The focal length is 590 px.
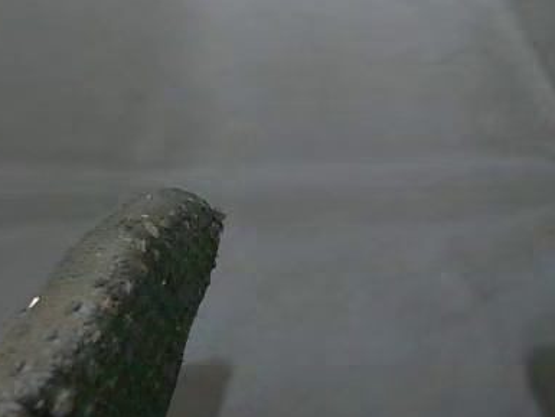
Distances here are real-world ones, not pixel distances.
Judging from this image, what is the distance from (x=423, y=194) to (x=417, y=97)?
0.050 m

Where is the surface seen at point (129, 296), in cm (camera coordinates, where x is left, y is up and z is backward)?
(1.7, -1.0, -7.2)

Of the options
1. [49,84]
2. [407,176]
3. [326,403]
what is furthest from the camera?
[49,84]

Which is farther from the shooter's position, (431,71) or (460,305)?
(431,71)

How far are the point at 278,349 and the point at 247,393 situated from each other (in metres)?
0.013

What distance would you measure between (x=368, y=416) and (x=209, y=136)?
11.0cm

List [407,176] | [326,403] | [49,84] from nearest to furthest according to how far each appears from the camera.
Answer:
[326,403] < [407,176] < [49,84]

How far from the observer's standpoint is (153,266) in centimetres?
7.9

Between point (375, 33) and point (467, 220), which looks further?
point (375, 33)

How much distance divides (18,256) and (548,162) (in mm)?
171

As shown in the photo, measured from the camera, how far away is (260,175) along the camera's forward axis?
0.196 meters

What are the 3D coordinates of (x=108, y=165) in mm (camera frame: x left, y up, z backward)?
(56, 15, -203)

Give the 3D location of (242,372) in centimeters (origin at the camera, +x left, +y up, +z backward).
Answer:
(0.8, -4.1, -15.3)

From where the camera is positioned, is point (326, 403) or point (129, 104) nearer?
point (326, 403)

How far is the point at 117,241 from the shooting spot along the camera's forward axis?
77mm

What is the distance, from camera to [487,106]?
214 millimetres

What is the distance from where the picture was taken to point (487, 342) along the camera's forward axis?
0.152 metres

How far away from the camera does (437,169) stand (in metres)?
0.193

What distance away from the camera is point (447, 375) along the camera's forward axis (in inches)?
5.82

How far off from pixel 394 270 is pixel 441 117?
72 mm

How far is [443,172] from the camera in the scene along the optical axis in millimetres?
192

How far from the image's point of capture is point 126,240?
0.077 meters

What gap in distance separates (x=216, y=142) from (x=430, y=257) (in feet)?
0.278
